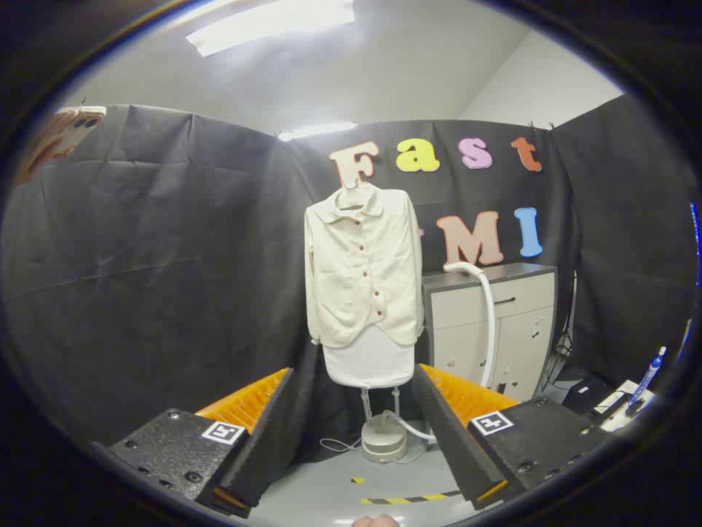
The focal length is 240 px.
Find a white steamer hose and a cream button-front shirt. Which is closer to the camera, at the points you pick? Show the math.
White steamer hose: at (491, 318), depth ≈ 67.7 cm
Cream button-front shirt: at (363, 267), depth ≈ 81.4 cm
Comparison: 67.7 < 81.4
Closer to the camera: white steamer hose
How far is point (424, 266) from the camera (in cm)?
113.6
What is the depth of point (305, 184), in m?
1.138
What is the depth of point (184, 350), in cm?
55.8
